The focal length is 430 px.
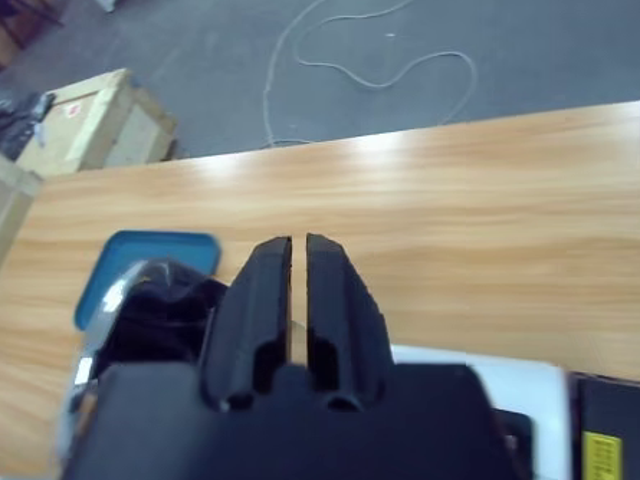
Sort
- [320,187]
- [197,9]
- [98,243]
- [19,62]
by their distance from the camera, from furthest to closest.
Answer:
[19,62], [197,9], [98,243], [320,187]

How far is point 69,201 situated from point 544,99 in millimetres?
1353

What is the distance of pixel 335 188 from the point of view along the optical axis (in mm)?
544

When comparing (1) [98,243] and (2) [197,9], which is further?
(2) [197,9]

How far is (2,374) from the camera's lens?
25.40 inches

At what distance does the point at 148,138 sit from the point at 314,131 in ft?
2.08

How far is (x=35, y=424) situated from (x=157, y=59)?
2517 millimetres

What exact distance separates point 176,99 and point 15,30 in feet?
8.97

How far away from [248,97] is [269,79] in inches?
4.99

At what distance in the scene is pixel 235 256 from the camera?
56.1 cm

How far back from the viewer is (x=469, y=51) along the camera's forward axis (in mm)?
1601

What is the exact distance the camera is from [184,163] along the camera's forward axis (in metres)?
0.70

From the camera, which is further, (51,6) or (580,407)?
(51,6)

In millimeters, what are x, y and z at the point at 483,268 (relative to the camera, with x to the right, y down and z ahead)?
(158, 28, 423)

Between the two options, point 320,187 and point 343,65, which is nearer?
point 320,187

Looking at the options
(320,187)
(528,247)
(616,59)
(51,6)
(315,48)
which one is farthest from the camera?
(51,6)

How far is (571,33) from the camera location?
1.46 m

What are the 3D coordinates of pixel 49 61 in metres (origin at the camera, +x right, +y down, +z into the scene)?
(-2.194, -1.455, 3.432)

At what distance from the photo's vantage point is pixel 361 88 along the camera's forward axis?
174.8 cm

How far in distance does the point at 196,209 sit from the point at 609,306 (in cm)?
51.5

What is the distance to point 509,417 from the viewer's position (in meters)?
0.16

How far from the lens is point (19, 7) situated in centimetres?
370.5

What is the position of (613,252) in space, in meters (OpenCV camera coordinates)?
(0.253, 0.011, 0.385)
